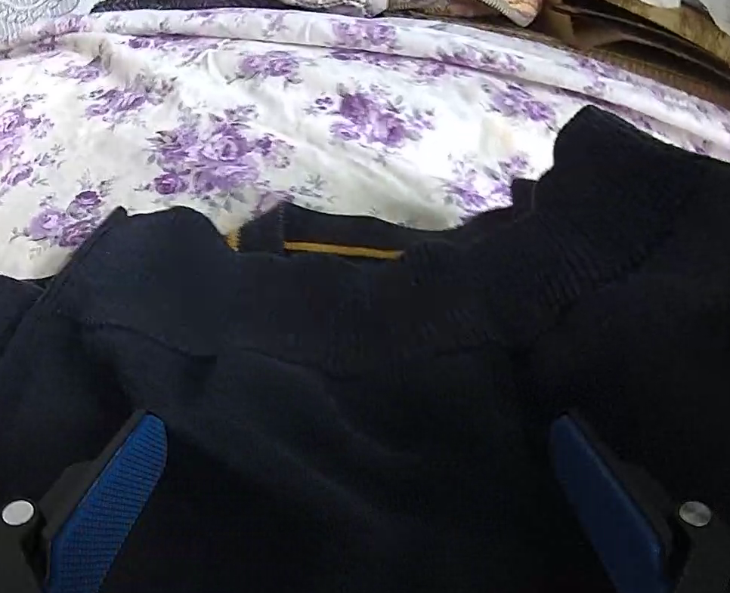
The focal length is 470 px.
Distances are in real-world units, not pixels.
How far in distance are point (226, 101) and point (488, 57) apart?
0.549 feet

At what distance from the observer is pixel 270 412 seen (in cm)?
11.5

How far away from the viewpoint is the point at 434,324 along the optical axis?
0.129 meters

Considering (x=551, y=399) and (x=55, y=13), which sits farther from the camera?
(x=55, y=13)

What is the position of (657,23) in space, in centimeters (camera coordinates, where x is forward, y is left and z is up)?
(36.5, -32.0, 29.4)

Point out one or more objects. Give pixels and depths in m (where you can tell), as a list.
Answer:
- purple-flowered bedsheet (97, 152): 0.221 m
- dark navy knit sweater (362, 394): 0.121 m
- thin yellow neck label (339, 249)

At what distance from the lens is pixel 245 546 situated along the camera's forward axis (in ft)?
0.314

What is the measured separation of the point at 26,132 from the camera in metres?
0.219

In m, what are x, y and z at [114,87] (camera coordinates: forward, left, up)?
(0.251, 0.164, 0.137)

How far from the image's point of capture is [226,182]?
0.725 ft

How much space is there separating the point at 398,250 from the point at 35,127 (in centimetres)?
23.7

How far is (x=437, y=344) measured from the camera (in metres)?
0.125

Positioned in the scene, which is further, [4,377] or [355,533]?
[4,377]

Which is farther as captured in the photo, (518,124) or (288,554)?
(518,124)

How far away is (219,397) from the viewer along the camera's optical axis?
0.117 m

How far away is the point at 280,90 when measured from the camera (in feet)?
0.819

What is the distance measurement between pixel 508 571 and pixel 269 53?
30.1 cm

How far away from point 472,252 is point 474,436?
0.056 m
